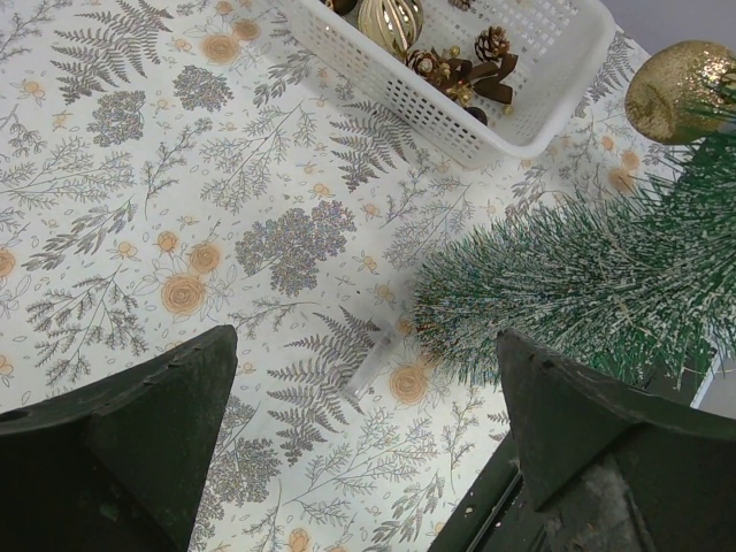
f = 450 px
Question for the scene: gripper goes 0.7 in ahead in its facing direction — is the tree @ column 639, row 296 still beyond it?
Yep.
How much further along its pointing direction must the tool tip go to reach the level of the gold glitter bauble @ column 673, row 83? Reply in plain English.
The forward distance from the fingertips along the approach axis to the gold glitter bauble @ column 673, row 83 is 79 mm.
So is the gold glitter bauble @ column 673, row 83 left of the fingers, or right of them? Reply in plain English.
With respect to the fingers, the gold glitter bauble @ column 673, row 83 is located on the right.
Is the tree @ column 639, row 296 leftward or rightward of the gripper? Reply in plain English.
Relative to the gripper, the tree @ column 639, row 296 is on the right.
